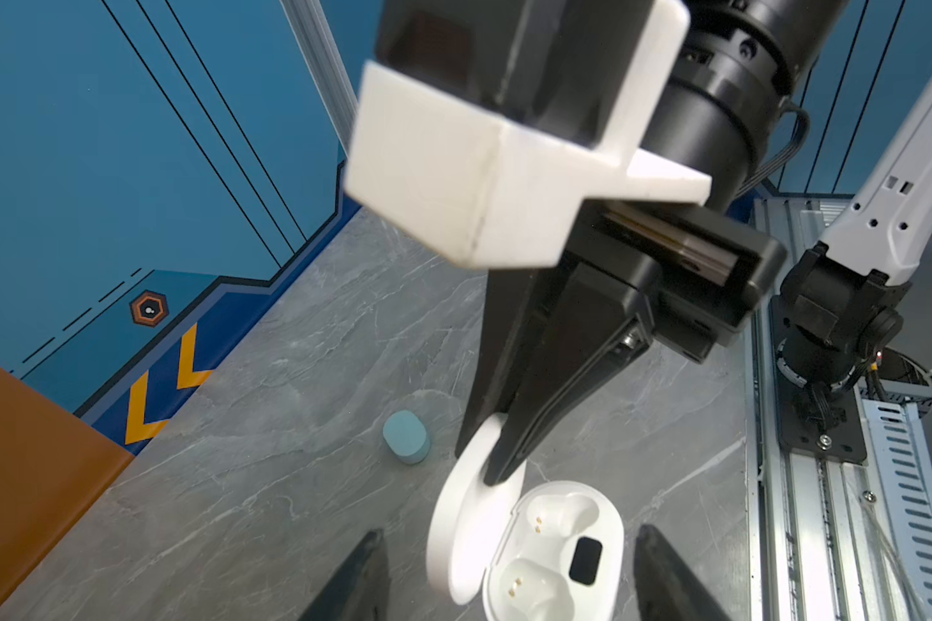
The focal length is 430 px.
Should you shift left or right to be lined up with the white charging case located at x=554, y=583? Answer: right
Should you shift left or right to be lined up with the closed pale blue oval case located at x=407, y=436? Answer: left
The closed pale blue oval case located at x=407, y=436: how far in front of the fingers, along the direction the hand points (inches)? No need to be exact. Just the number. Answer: 12
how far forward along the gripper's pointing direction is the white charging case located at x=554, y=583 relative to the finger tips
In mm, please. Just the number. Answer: 24
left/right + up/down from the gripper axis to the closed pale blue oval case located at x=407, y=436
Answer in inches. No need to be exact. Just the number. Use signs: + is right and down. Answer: (-5, 10)
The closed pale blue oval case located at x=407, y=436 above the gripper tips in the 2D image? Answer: yes
